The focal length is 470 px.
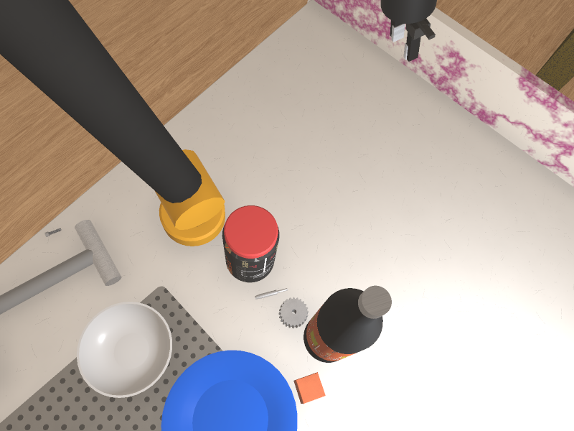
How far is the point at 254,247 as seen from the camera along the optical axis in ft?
2.079

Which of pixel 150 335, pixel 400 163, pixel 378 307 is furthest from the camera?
pixel 400 163

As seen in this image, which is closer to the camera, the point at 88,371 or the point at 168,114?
the point at 88,371

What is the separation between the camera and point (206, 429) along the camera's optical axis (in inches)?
26.61

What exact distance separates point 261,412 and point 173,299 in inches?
8.54

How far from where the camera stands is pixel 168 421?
0.664 metres

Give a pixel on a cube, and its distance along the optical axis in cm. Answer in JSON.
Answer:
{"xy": [309, 388], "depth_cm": 68.2}

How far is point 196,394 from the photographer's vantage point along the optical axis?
68.9 centimetres

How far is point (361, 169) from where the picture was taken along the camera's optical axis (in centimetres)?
85.8

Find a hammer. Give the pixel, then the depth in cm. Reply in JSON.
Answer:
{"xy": [67, 269], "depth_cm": 72.5}

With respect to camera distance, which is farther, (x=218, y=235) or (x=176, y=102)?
(x=176, y=102)

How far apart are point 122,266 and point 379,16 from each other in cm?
65.7

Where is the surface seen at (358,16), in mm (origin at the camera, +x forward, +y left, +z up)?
(943, -143, 397)

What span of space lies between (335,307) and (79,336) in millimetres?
414

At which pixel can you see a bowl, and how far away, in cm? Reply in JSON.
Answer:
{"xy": [124, 349], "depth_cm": 70.6}

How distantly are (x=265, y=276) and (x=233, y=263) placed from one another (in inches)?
3.59

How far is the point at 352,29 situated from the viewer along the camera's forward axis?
97.5 cm

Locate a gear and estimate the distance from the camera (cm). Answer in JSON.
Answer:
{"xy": [295, 308], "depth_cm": 73.4}

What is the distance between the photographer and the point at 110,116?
1.364ft

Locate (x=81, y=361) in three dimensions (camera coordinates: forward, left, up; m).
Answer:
(0.662, 0.289, -0.205)

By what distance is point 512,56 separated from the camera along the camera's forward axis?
6.865ft
